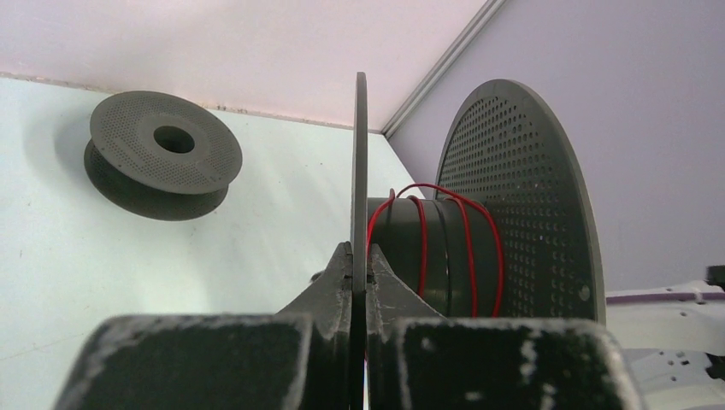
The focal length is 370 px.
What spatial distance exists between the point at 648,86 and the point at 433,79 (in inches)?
19.04

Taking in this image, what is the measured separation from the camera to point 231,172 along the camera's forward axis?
54.8 centimetres

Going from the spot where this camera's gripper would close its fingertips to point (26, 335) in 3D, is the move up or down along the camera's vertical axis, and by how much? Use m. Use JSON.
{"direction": "down", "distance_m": 0.106}

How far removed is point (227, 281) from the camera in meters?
0.508

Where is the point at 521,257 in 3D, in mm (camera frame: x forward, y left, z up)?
(137, -58, -19)

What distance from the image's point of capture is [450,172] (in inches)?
8.95

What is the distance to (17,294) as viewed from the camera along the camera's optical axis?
0.366 metres

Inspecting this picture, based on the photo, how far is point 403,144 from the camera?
110.0cm

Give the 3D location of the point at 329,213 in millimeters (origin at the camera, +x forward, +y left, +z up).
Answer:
(726, 70, -15)

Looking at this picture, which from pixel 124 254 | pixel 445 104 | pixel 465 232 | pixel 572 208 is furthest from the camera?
pixel 445 104

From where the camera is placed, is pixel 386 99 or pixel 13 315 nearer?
pixel 13 315

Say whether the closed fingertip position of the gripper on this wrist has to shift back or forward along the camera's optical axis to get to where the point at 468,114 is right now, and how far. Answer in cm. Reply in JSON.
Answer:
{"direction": "forward", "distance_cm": 5.3}

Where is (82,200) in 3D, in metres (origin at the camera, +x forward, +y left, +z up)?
(0.462, 0.359, 0.007)

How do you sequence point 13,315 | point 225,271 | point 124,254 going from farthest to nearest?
point 225,271
point 124,254
point 13,315

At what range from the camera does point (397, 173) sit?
3.241ft

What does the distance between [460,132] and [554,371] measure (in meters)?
0.195

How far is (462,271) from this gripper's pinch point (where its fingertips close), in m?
0.046

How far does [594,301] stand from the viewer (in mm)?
98

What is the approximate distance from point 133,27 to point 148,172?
25.6cm

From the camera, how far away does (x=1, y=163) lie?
1.422ft

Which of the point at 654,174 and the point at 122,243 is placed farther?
the point at 654,174

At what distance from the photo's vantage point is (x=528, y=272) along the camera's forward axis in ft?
0.432

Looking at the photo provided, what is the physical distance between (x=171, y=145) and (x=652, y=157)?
2.799 feet

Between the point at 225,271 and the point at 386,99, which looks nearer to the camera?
the point at 225,271

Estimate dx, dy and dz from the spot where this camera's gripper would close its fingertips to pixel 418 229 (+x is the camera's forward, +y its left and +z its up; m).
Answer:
(0.018, -0.026, 0.008)

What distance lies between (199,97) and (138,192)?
0.935ft
